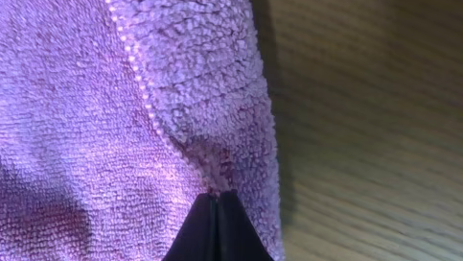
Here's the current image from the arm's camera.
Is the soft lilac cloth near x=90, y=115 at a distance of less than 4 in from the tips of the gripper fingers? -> Yes
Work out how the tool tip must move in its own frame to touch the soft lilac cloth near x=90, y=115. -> Left: 1.6 in, up: 0.9 in, forward: 0.9 in
